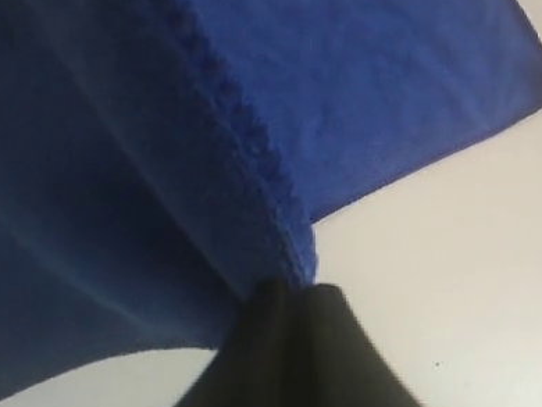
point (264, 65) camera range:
381 millimeters
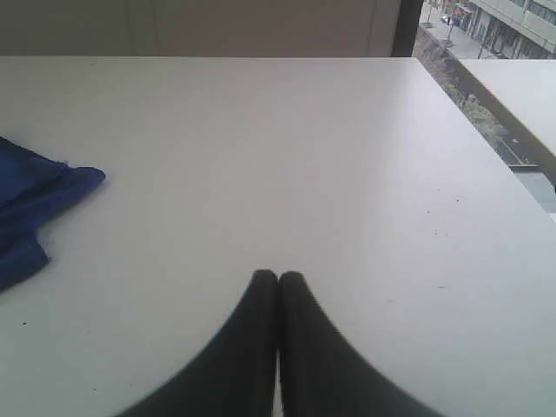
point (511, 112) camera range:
577 millimeters
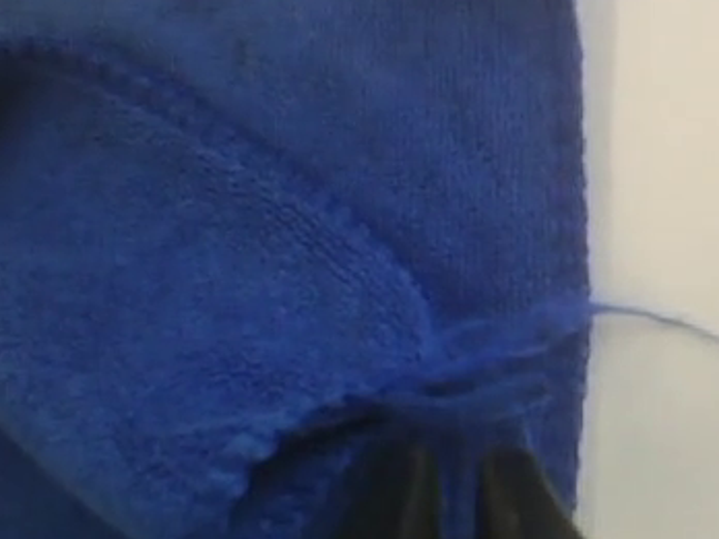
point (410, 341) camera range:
136 millimeters
